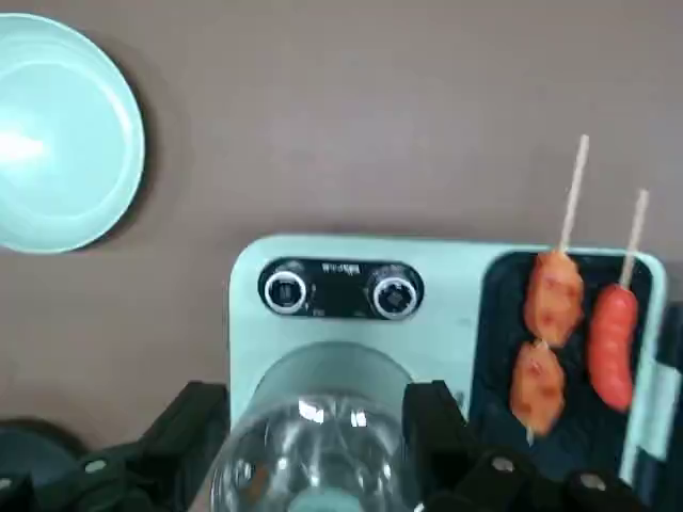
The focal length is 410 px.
the spot at (391, 162) camera distance:
14.7 in
distance the spot at (67, 220) to the spot at (594, 340):
18.8 in
measured depth of the spot at (53, 176):
14.9 in
